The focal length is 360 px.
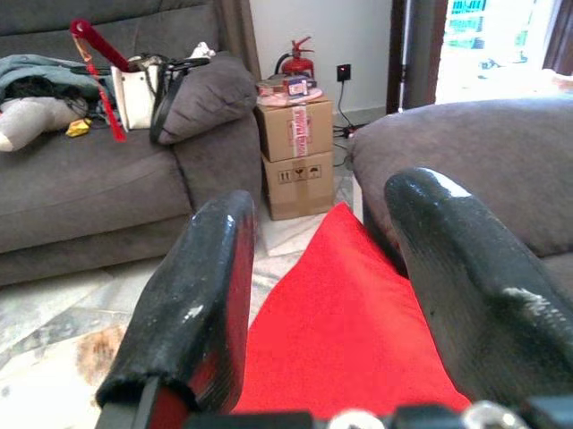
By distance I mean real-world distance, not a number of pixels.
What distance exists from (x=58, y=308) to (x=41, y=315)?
4.5cm

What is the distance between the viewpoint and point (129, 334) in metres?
0.062

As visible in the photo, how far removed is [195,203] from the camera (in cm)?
103.0

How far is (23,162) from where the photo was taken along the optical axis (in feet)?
3.079

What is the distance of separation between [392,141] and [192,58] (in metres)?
0.957

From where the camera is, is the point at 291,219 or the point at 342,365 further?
the point at 291,219

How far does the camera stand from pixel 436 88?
1.118 metres

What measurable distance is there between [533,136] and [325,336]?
0.382 meters

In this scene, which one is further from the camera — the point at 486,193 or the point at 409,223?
the point at 486,193

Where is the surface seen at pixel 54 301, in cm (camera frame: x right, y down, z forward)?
(-69.9, 27.4, 109.3)

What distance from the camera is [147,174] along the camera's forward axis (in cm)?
94.2

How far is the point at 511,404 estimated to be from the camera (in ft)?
0.218

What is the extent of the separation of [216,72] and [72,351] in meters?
0.815

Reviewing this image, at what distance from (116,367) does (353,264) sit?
1.429 ft

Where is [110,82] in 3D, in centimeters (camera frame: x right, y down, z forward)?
(-51.9, -38.4, 107.4)

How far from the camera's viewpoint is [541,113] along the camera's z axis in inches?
20.20

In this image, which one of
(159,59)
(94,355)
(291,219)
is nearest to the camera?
(94,355)

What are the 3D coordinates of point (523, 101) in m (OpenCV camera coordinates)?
(0.368, -0.170, 0.554)

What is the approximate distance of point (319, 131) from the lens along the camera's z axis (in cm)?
119.7

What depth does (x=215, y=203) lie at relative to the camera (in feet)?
0.264

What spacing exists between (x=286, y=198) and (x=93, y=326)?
0.705 meters

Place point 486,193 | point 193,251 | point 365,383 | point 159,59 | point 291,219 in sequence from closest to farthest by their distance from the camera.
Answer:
point 193,251, point 365,383, point 486,193, point 159,59, point 291,219

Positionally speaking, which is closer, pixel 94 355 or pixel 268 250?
pixel 94 355
